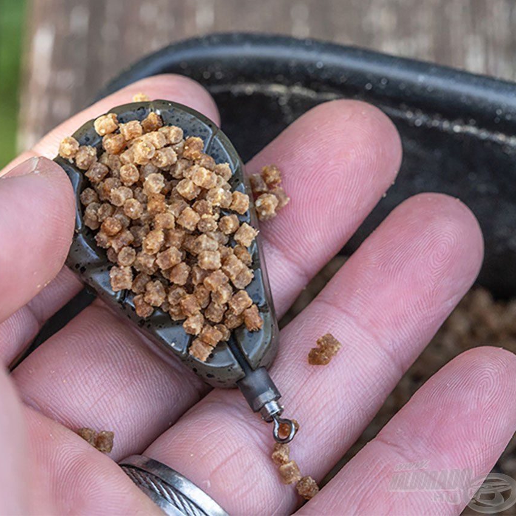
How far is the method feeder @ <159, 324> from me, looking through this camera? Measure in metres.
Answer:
approximately 0.216 m
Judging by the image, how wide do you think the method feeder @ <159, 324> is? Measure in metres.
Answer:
approximately 0.029 m
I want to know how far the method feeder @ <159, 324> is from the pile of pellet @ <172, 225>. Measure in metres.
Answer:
approximately 0.019 m
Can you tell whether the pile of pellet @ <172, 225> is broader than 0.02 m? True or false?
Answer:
true
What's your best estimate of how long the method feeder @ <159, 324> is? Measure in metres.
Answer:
approximately 0.067 m
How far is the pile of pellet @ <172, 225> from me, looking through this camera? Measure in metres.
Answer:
approximately 0.213 m
